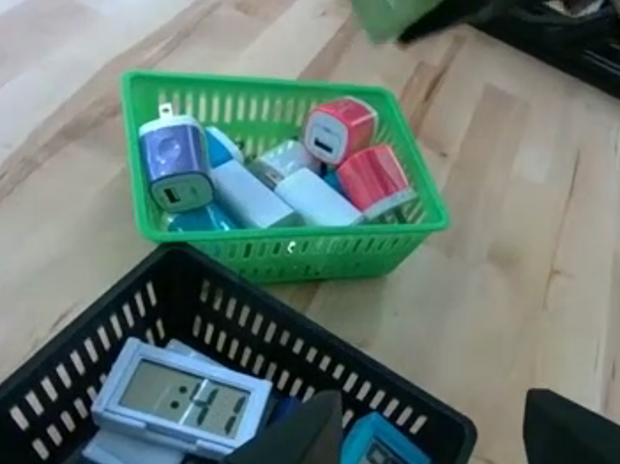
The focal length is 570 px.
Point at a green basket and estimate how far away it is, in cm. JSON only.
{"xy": [257, 108], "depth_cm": 32.5}
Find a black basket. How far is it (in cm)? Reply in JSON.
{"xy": [181, 299], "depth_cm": 25.8}
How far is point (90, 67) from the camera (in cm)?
36.3
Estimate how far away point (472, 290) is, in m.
0.36
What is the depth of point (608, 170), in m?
0.48
